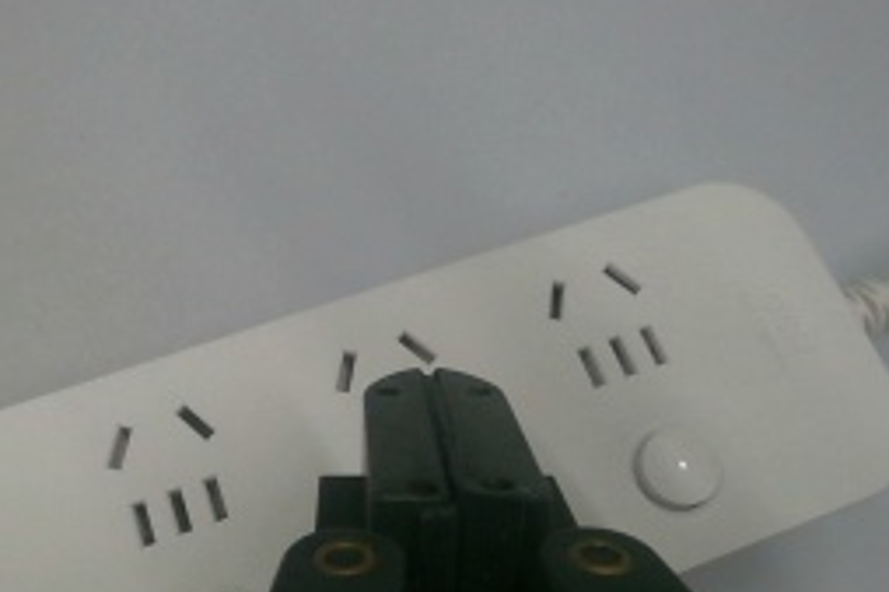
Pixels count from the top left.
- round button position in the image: (677, 467)
